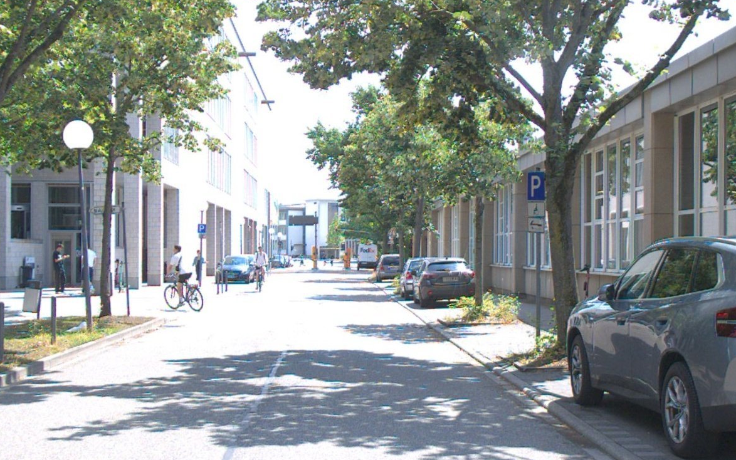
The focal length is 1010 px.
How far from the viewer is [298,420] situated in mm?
9439

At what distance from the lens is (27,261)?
44811mm

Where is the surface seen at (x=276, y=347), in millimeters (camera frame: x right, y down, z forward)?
(-1576, 1922, 17284)

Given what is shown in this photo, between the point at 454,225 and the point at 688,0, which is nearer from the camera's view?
the point at 688,0

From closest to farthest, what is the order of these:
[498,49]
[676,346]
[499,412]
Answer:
[676,346] < [499,412] < [498,49]

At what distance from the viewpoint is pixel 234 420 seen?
31.4 feet

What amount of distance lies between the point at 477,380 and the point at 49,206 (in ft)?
129

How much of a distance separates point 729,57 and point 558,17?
9.74 feet

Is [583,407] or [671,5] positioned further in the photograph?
[671,5]

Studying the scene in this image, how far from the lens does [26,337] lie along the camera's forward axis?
17997mm

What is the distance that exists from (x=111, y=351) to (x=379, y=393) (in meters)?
7.13

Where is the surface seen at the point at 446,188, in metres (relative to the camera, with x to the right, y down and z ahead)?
(1.99, -1.01, 25.75)

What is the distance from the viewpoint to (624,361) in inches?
360

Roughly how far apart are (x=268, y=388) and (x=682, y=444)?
17.4 feet

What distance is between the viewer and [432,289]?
30730mm

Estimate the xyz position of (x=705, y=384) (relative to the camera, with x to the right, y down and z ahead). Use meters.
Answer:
(2.49, 1.09, 7.47)

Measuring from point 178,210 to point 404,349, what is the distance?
37.9 meters

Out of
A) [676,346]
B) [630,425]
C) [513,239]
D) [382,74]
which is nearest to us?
[676,346]

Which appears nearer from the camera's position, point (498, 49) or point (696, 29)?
point (696, 29)

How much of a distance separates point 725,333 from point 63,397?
727cm

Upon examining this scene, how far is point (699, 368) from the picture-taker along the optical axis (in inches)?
297

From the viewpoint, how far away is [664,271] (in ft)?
29.1

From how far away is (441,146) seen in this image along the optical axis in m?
22.9
